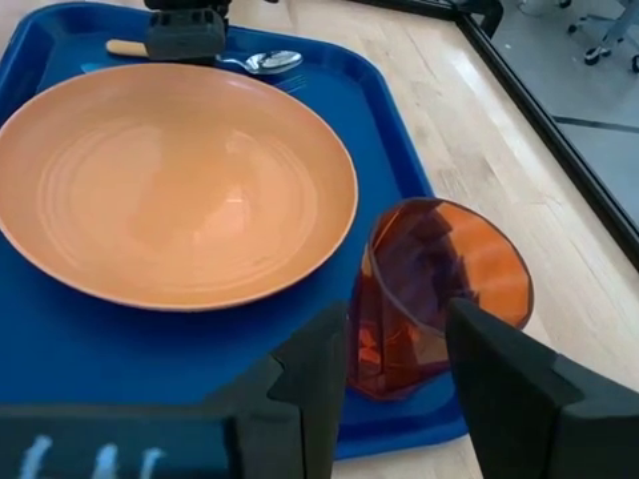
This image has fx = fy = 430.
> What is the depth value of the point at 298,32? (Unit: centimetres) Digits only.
54.7
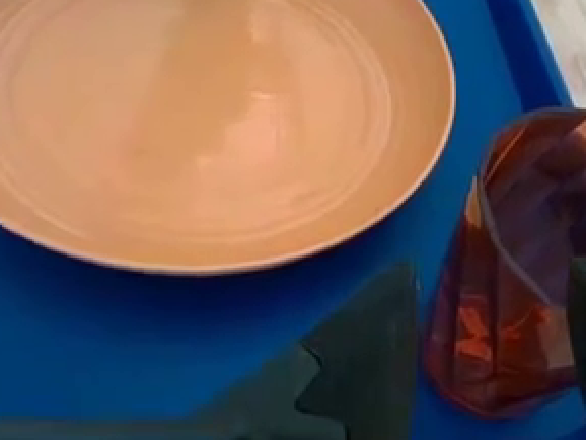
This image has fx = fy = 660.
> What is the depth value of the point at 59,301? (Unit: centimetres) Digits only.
28.3
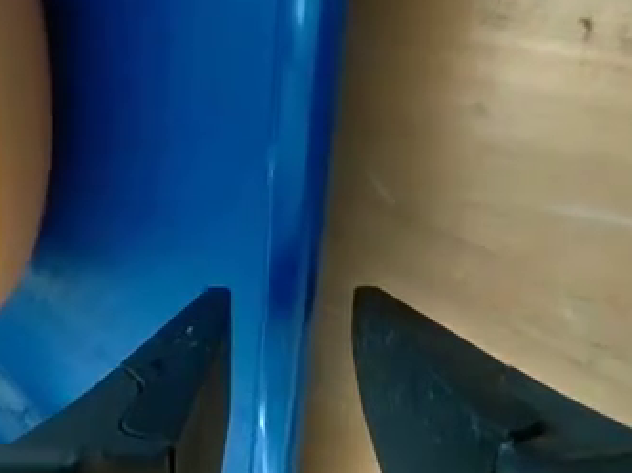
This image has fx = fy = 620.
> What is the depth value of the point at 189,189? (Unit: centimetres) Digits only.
14.6
